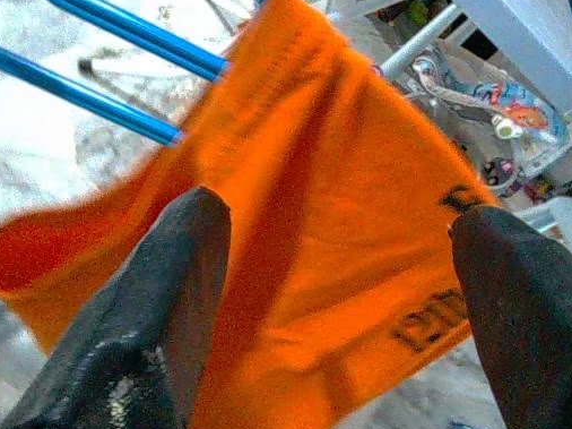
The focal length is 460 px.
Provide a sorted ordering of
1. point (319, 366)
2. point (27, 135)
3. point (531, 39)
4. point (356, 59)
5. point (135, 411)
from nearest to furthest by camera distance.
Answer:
point (135, 411)
point (356, 59)
point (319, 366)
point (531, 39)
point (27, 135)

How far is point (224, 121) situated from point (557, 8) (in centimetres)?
86.3

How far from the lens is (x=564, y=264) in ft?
0.23

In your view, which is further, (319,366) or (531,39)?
(531,39)

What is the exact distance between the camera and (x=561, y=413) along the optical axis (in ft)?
0.21

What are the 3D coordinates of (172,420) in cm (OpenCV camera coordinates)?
(-1.6, 2.9, 6.6)

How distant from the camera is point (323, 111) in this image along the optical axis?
130 mm

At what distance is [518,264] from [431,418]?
1.23 meters

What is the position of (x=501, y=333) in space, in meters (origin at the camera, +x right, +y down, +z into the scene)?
(0.037, 0.021, 0.079)

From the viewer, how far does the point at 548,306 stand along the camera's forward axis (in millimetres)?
66

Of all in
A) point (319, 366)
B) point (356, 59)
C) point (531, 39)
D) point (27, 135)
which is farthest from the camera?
point (27, 135)

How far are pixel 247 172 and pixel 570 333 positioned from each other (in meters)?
0.09

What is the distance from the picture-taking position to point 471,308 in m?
0.09

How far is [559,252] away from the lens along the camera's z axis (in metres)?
0.07

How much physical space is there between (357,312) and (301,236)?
39 millimetres

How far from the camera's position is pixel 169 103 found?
1.13 metres

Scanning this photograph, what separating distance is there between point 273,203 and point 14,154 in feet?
2.94

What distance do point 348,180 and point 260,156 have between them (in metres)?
0.03

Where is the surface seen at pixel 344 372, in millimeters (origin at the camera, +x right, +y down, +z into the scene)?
(22, 61, 178)

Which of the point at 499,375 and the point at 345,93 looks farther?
the point at 345,93

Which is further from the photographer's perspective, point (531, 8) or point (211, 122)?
point (531, 8)

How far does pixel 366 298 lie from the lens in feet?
0.56

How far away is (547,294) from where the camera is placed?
6.7cm
